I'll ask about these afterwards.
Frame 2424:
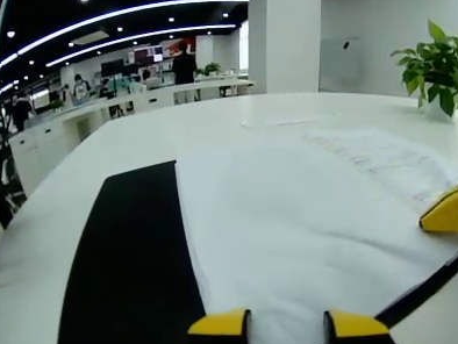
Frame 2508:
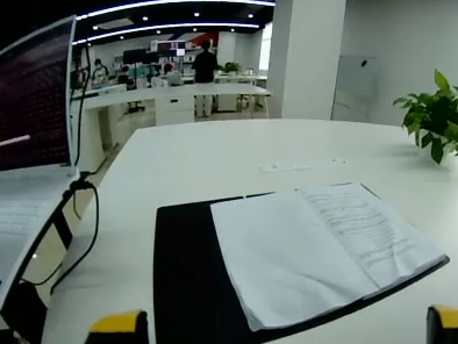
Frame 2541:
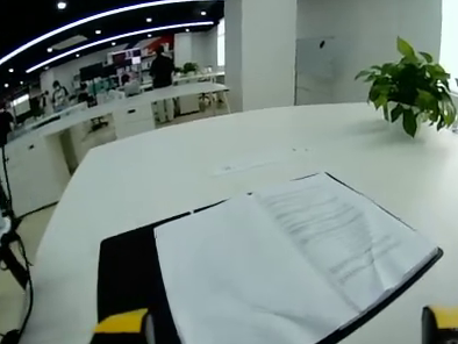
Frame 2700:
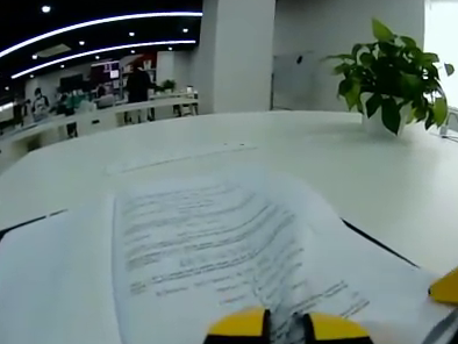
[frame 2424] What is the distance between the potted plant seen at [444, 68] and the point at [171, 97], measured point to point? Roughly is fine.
2.1 m
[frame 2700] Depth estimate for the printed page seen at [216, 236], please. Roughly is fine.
0.2 m
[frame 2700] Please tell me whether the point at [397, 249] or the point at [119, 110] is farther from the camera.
the point at [119, 110]
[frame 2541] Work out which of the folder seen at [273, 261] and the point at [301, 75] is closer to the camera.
the folder seen at [273, 261]
